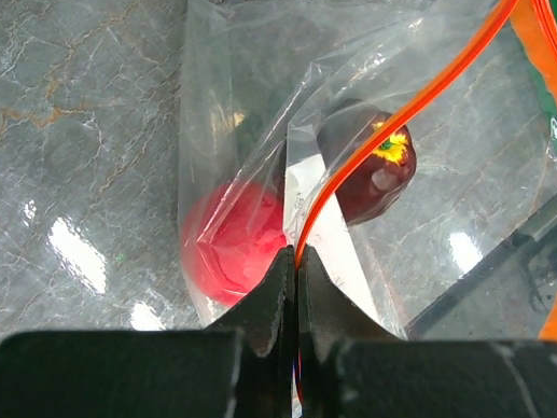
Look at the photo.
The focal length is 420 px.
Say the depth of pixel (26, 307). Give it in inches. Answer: 10.9 in, roughly.
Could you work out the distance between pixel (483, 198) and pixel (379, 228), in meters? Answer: Looks like 0.113 m.
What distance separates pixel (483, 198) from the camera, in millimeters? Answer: Depth: 382 mm.
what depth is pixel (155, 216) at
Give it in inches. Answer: Depth: 11.5 in.
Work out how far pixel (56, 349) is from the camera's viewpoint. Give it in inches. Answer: I'd estimate 1.4 in.
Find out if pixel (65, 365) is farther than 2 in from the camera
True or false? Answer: false
